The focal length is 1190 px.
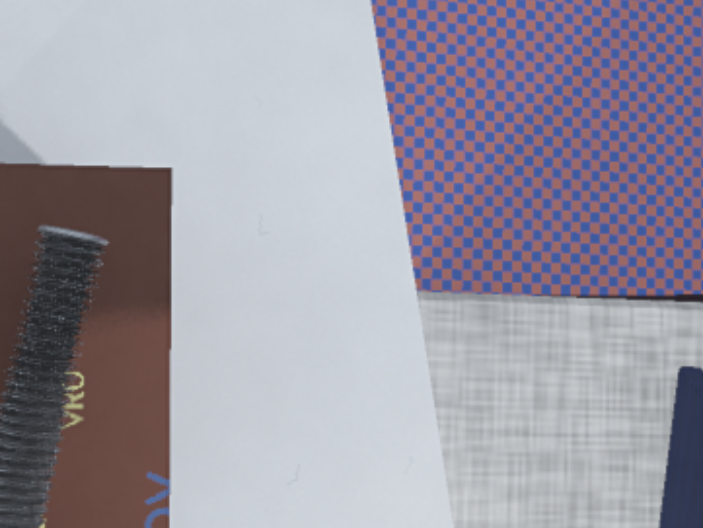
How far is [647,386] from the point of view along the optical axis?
1.021 feet

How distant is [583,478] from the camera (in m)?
0.30

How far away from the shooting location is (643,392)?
31.1 cm

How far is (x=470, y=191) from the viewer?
1093 mm

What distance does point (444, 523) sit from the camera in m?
0.29

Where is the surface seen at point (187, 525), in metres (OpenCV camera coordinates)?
(-0.037, 0.060, 0.272)

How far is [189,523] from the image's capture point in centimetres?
27.2

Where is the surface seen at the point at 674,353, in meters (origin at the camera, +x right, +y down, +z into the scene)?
(0.082, 0.023, 0.314)

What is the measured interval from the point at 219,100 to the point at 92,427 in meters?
0.12

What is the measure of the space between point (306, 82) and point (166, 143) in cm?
3.8

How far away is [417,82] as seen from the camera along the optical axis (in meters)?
1.08

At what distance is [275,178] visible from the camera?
0.923 feet

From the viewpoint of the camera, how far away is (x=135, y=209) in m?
0.17

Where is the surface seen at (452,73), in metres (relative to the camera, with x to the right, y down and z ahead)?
(0.092, -0.175, 1.091)
